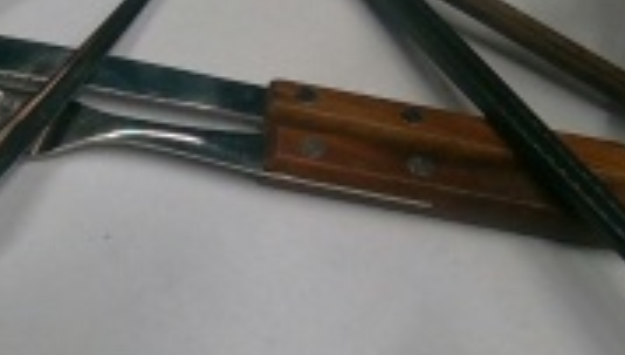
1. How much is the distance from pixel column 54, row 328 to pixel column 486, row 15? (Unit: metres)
0.161 metres
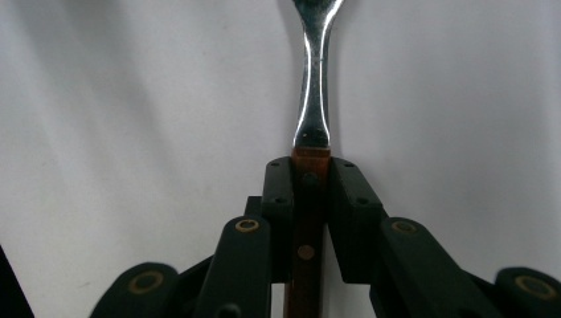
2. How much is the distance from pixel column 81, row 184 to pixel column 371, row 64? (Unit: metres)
0.121 metres
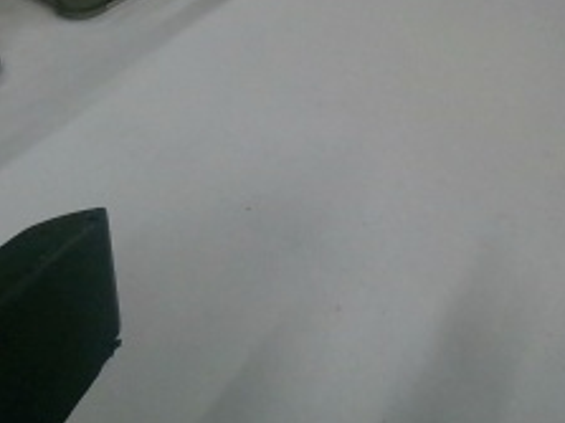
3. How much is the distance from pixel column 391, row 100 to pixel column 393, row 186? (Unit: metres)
0.040 metres
